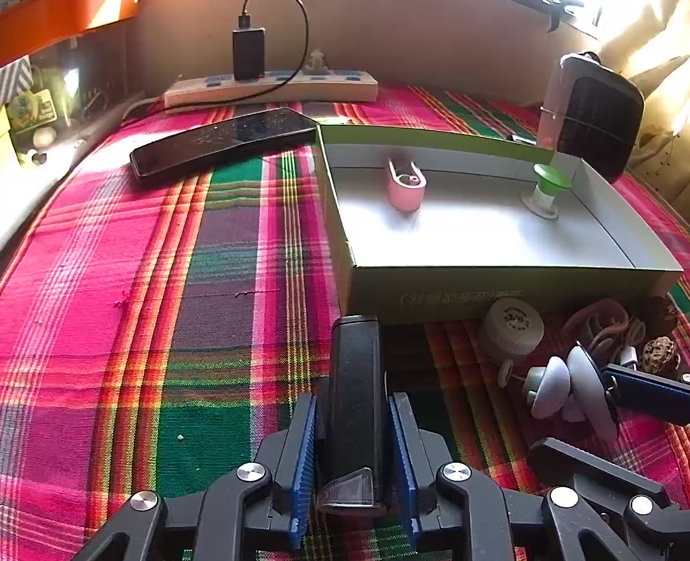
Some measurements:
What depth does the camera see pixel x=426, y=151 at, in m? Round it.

About 0.25 meters

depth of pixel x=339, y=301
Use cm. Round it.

About 15 centimeters

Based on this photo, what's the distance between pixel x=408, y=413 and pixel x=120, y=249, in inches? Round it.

About 7 inches

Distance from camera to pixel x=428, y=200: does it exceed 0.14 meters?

Yes

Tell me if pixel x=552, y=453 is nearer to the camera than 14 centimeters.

Yes

